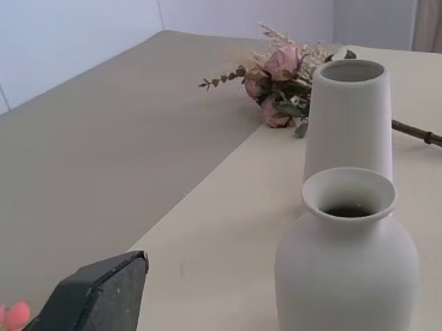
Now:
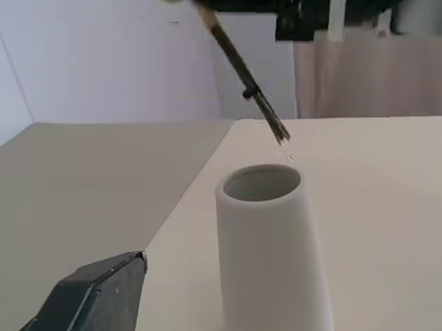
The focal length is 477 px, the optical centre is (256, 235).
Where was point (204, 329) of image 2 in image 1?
[291, 207]
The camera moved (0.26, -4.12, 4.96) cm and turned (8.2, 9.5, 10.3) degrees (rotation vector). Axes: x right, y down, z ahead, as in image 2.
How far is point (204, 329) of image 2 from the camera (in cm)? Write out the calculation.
Same point in image 1: (291, 207)
Lens distortion: small
Corrected for the turn = (291, 207) rotated by (-8.2, -9.5, -10.3) degrees = (213, 277)
Shift in y = 277 − 329 = -52 px
Pixels from centre = 277 − 235 = 42 px
Depth = (focal length × move down − pixels from centre × move ahead) ÷ shift = (477 × (-4.12) − 42 × 4.96) ÷ (-52) = (-1965.24 − 208.32) ÷ (-52) = -2173.56 ÷ (-52) = 41.8 cm
